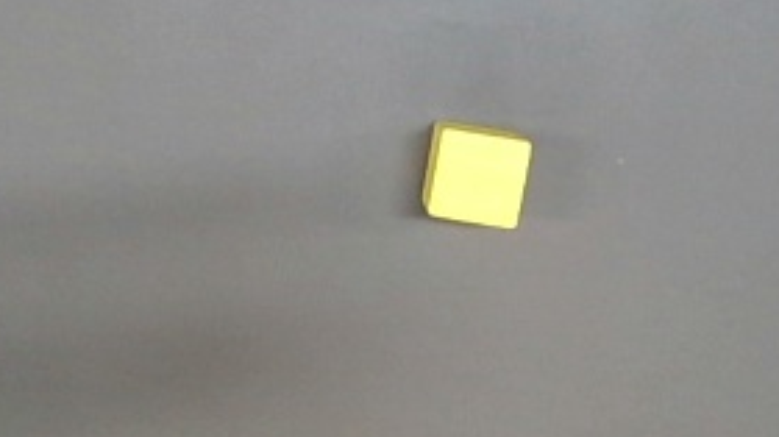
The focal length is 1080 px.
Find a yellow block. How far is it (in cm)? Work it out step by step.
Position in the image: (477, 176)
Edge pixels: (427, 167), (523, 182)
Size in the image = √((523 − 427)² + (182 − 167)²) = 97 px
Physical size ≈ 5.4 cm
Distance = focal length × physical size ÷ size in the image = 1080 × 5.4 ÷ 97 = 60.1 cm
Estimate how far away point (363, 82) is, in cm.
62.9
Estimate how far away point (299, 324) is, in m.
0.651
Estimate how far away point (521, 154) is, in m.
0.592
